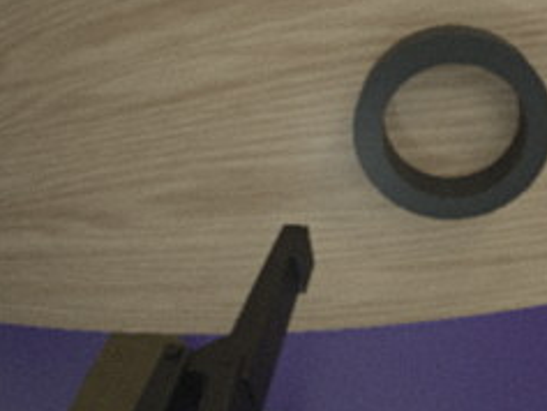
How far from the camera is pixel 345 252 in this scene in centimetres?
31.9

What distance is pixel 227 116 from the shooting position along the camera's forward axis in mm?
288

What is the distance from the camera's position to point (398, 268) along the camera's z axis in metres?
0.32

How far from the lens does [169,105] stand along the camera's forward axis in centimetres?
29.5

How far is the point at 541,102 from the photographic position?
20.9 centimetres

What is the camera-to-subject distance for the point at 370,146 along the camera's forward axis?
247 millimetres
